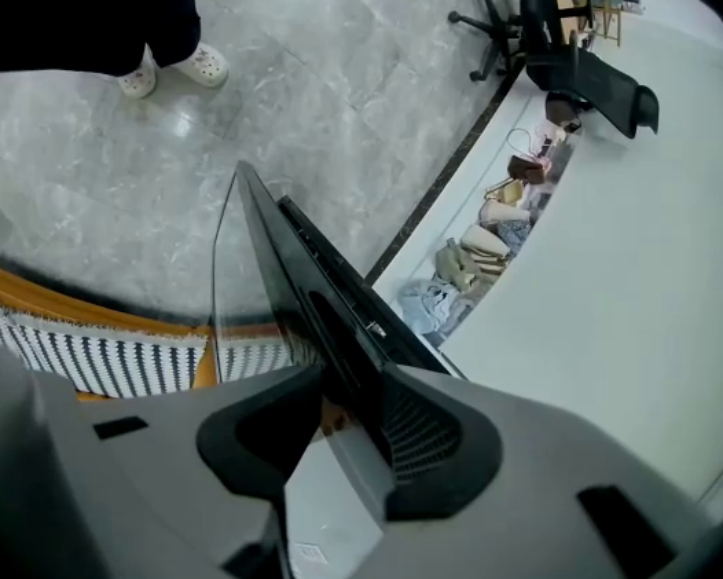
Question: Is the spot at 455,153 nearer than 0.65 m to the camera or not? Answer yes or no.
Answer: no

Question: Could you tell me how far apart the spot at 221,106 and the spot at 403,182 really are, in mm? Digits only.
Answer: 929

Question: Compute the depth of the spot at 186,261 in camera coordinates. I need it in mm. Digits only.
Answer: 716

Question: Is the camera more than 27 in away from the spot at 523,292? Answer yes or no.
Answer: yes

